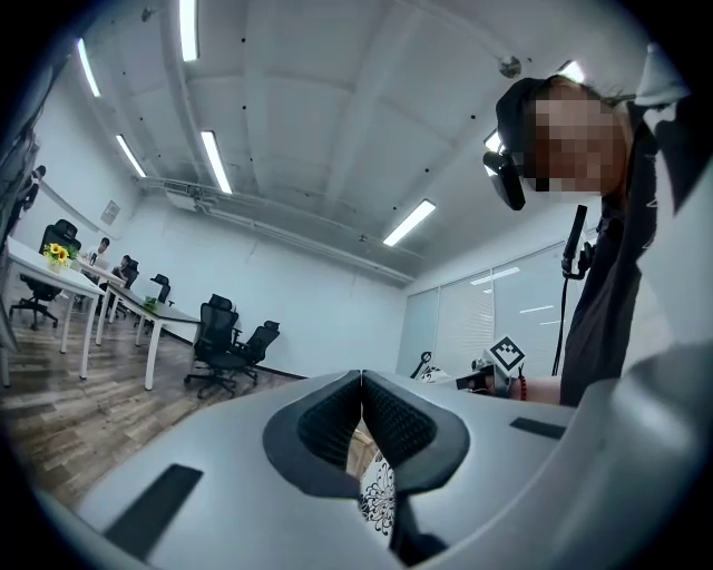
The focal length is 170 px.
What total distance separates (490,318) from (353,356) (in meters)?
2.845

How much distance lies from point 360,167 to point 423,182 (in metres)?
1.201

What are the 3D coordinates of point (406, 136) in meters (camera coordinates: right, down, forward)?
(0.717, -2.396, 2.079)

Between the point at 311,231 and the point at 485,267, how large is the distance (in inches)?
140.49

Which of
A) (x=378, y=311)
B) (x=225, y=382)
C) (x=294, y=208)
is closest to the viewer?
(x=225, y=382)

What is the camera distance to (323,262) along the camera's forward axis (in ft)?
13.045

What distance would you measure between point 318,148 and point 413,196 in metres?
2.024

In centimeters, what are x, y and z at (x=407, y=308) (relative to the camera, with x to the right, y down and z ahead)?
(96.9, 44.6, 340.9)

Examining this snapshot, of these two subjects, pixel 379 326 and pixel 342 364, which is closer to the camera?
pixel 342 364

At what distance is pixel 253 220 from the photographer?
3149 millimetres

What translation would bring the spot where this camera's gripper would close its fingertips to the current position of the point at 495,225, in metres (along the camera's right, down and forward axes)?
(2.189, -1.072, 2.117)

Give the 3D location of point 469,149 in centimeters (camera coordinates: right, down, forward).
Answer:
(169.6, -215.3, 190.5)

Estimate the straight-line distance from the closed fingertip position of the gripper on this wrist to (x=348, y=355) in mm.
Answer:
3826

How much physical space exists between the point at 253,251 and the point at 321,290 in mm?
1727

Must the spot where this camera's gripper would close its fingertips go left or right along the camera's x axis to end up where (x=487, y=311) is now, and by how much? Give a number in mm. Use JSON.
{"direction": "right", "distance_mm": 1685}

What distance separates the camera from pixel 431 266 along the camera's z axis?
10.612 ft

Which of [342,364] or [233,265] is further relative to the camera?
[342,364]

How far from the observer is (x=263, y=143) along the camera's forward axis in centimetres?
240.3

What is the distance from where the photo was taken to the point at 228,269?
286.3 cm

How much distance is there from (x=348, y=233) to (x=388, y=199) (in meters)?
1.266

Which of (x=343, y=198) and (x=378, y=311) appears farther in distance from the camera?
(x=378, y=311)

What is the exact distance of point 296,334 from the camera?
127.83 inches

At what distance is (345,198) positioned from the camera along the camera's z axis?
3422mm

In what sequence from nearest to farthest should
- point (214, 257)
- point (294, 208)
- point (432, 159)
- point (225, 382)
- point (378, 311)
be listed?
1. point (225, 382)
2. point (432, 159)
3. point (214, 257)
4. point (294, 208)
5. point (378, 311)

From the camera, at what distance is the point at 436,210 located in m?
3.079

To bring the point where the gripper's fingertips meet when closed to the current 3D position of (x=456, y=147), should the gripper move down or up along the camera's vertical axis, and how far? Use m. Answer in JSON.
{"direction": "up", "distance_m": 2.258}

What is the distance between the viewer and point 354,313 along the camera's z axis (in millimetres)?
3984
